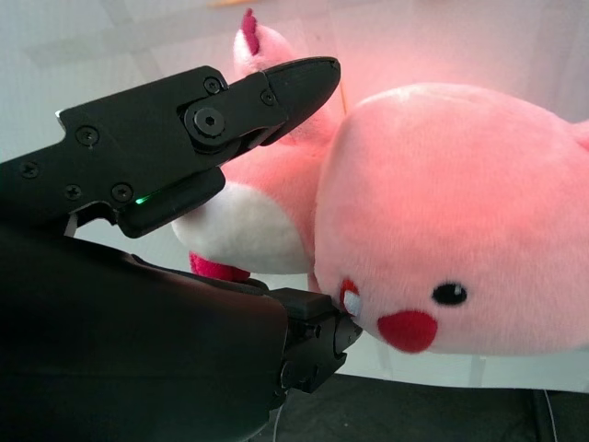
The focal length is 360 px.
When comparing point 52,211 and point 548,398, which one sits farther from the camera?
point 548,398

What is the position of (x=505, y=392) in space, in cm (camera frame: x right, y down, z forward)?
(44.7, 36.2, 76.8)

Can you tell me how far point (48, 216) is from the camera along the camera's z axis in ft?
0.209

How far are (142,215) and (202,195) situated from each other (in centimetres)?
1.4

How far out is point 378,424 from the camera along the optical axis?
732 millimetres

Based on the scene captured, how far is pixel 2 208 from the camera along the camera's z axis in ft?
0.200

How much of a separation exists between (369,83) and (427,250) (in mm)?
96

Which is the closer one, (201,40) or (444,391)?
(201,40)

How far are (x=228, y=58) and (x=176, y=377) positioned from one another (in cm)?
14.8

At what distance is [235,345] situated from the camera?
75 millimetres

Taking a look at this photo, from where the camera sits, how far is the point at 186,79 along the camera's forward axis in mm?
81

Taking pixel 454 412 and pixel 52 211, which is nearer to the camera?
pixel 52 211

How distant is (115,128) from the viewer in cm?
7.1

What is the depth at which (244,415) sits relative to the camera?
77 mm

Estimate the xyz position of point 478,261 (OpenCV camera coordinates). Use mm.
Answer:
(48, 10, 96)

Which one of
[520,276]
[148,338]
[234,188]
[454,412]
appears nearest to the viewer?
[148,338]

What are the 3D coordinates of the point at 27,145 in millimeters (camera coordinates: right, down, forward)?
(-189, -55, 250)

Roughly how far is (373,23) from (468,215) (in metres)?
0.093

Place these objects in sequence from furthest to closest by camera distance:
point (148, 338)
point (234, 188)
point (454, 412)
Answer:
point (454, 412) → point (234, 188) → point (148, 338)

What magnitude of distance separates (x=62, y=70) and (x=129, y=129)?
0.169m

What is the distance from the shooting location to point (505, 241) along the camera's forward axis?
0.093 meters

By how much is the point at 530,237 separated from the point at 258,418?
80 mm

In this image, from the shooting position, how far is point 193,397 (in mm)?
69
